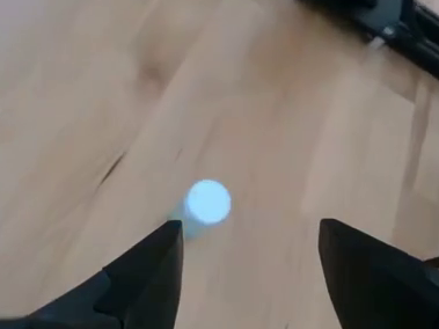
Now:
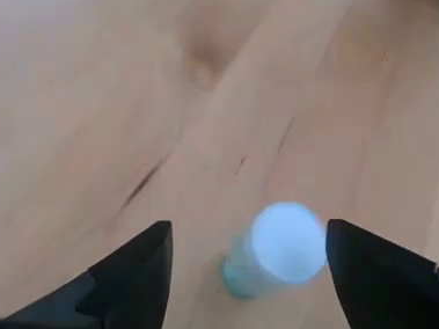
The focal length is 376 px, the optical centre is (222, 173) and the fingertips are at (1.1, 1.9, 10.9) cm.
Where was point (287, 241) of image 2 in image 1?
[210, 202]
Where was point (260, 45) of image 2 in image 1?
[192, 64]
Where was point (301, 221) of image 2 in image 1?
[217, 192]
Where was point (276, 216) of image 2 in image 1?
[203, 188]
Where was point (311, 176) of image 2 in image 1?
[226, 161]
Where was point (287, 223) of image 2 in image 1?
[209, 193]
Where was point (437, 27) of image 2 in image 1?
[319, 49]
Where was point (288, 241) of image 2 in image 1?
[211, 202]
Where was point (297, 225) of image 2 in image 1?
[214, 194]
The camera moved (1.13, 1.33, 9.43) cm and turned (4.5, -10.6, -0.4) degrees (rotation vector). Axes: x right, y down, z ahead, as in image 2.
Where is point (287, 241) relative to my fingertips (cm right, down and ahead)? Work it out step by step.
In image 1: (210, 202)
Lens distortion: small
Without the rotation = (210, 202) rotated by (-4.5, 10.6, 0.4) degrees = (280, 233)
Parallax in y = 233 - 241 = -8 px, too small to triangulate
Depth by eye: about 12.4 cm
Right of the camera = (x - centre x) * depth / focal length = (287 - 222) * 12.4 / 376 = 2.1 cm
Down from the camera = (y - centre y) * depth / focal length = (241 - 173) * 12.4 / 376 = 2.2 cm
Offset = (right, down, depth) - fingertips = (2.1, 2.2, 12.4) - (1.1, 1.9, 10.9) = (1.0, 0.3, 1.5) cm
Is that point where the fingertips would close? maybe
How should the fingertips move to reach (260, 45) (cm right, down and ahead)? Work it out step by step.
In image 1: (192, 64)
Lens distortion: small
Without the rotation = (192, 64) rotated by (-4.5, 10.6, 0.4) degrees = (262, 95)
Parallax in y = 95 - 45 = 50 px
Pixels from centre = 95 - 173 = -78 px
Depth = (focal length * move down - pixels from centre * move ahead) / parallax = (376 * 1.33 - (-78) * 9.43) / 50 = (500.08 - (-735.54)) / 50 = 1235.62 / 50 = 24.7 cm
Right of the camera = (x - centre x) * depth / focal length = (260 - 222) * 24.7 / 376 = 2.5 cm
Down from the camera = (y - centre y) * depth / focal length = (45 - 173) * 24.7 / 376 = -8.4 cm
Offset = (right, down, depth) - fingertips = (2.5, -8.4, 24.7) - (1.1, 1.9, 10.9) = (1.4, -10.3, 13.8) cm
Is that point where the fingertips would close? no
